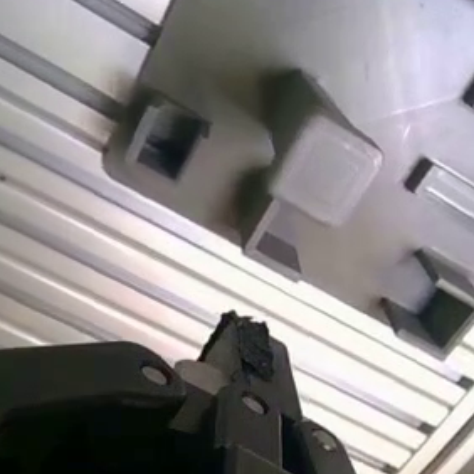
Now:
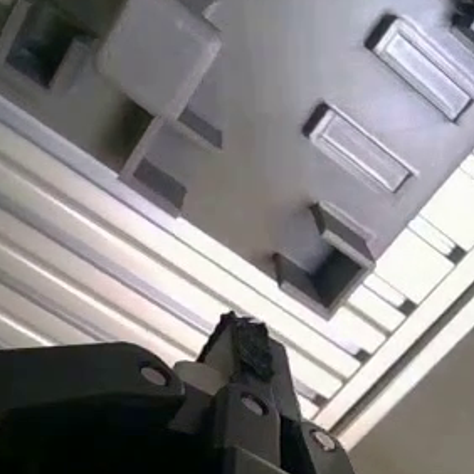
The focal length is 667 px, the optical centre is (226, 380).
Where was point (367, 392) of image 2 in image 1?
[472, 416]
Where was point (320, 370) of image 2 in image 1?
[427, 400]
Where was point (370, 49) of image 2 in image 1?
[471, 106]
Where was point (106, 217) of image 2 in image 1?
[226, 284]
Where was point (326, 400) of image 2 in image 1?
[433, 428]
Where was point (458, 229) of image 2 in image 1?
out of view
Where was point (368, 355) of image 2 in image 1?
[473, 382]
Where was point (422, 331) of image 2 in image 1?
out of view
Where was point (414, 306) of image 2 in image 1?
out of view
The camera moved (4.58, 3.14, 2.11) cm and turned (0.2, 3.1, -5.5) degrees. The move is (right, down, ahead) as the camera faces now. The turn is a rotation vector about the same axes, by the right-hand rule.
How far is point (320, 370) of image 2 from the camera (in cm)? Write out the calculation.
Match in image 1: (427, 400)
Lens distortion: small
Corrected for the turn = (427, 400) rotated by (-0.2, -3.1, 5.5) degrees = (385, 419)
Shift in x = 385 − 320 = 65 px
Pixels from centre = 385 − 226 = 159 px
Depth = (focal length × move right − pixels from centre × move ahead) / shift = (667 × 4.58 − 159 × 2.11) / 65 = (3054.86 − 335.49) / 65 = 2719.37 / 65 = 41.8 cm
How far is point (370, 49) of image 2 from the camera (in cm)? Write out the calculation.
Match in image 1: (471, 106)
Lens distortion: small
Corrected for the turn = (471, 106) rotated by (-0.2, -3.1, 5.5) degrees = (455, 136)
Shift in y = 136 − 49 = 87 px
Pixels from centre = 136 − 380 = -244 px
Depth = (focal length × move down − pixels from centre × move ahead) / shift = (667 × 3.14 − (-244) × 2.11) / 87 = (2094.38 − (-514.84)) / 87 = 2609.22 / 87 = 30.0 cm
